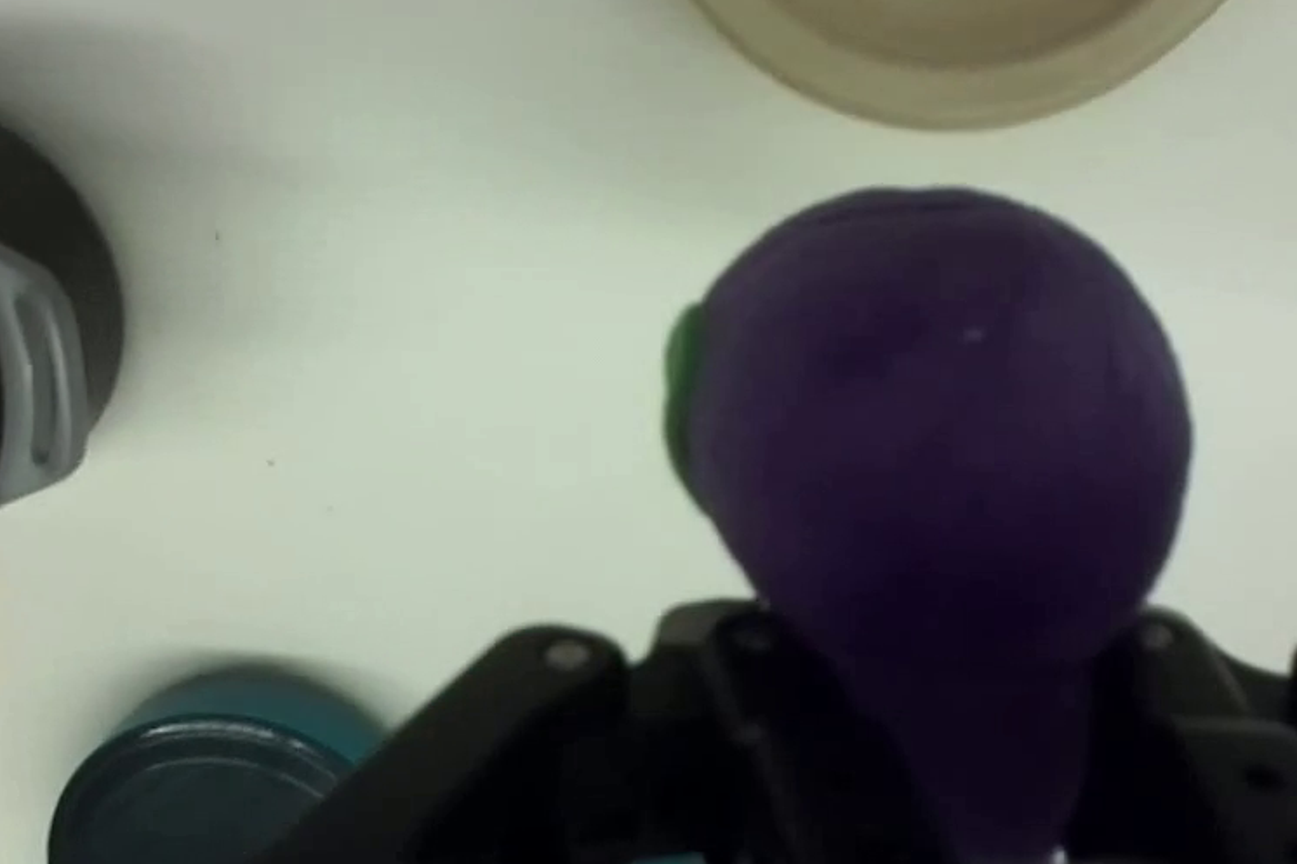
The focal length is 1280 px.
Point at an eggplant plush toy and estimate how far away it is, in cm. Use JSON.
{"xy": [931, 405], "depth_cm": 12.4}
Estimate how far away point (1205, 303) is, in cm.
35.1
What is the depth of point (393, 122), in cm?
33.7
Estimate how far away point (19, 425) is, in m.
0.282
